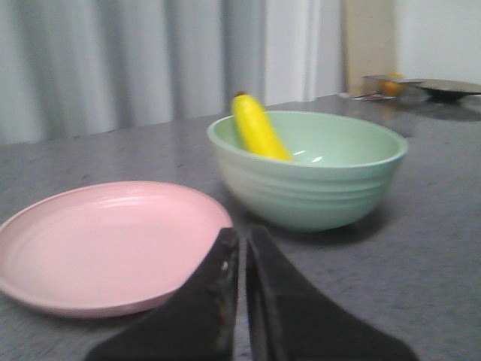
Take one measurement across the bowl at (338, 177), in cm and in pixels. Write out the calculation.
Real span ≈ 16.0 cm
Opposite edges: (219, 166), (393, 177)
Apparent span = √((393 − 219)² + (177 − 166)²) = 174 px
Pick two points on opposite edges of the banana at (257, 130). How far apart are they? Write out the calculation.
Real span ≈ 3.8 cm
Opposite edges: (242, 139), (270, 123)
Apparent span = √((270 − 242)² + (139 − 123)²) = 32 px
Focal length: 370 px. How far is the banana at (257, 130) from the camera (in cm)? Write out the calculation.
Depth = focal length × real span ÷ apparent span = 370 × 3.8 ÷ 32 = 43.9 cm
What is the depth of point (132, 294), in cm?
27.8
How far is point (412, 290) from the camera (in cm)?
30.7
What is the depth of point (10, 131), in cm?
60.0
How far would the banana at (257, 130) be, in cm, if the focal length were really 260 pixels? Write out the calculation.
Depth = focal length × real span ÷ apparent span = 260 × 3.8 ÷ 32 = 30.9 cm
